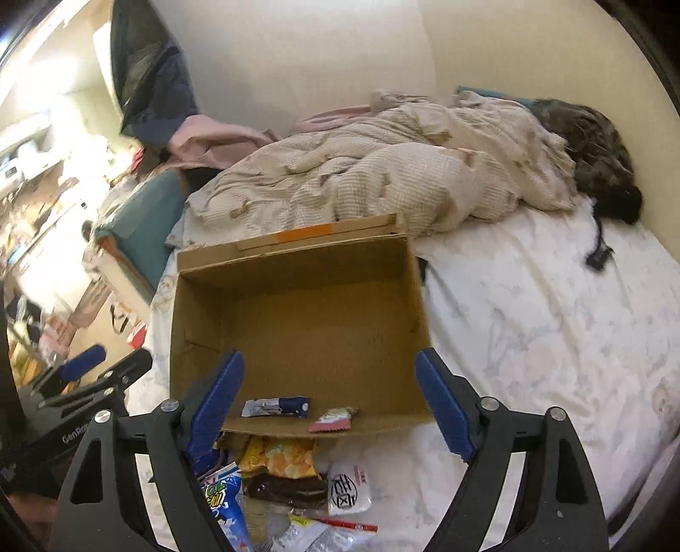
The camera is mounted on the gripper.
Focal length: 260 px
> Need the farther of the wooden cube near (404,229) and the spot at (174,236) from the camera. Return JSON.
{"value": null}
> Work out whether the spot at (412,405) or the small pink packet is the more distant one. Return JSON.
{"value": "spot at (412,405)"}
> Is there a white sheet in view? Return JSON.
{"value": true}
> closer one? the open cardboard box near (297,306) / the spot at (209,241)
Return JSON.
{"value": "open cardboard box near (297,306)"}
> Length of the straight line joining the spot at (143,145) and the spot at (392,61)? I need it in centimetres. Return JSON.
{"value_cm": 148.3}
